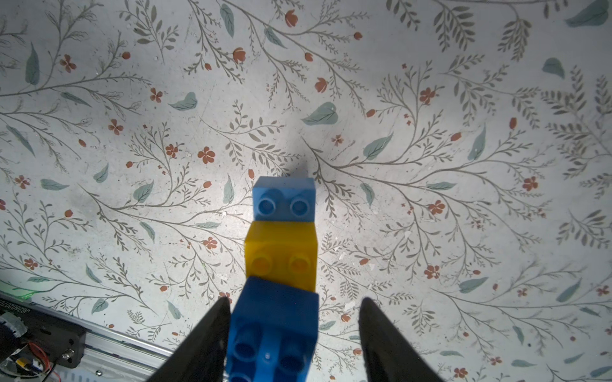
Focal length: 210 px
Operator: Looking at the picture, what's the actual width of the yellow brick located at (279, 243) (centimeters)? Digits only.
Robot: 3.0
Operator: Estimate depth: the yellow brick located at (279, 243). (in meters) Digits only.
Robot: 0.090
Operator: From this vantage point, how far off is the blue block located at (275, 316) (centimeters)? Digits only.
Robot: 7.8
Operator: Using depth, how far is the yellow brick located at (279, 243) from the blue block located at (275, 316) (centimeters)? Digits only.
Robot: 2.5
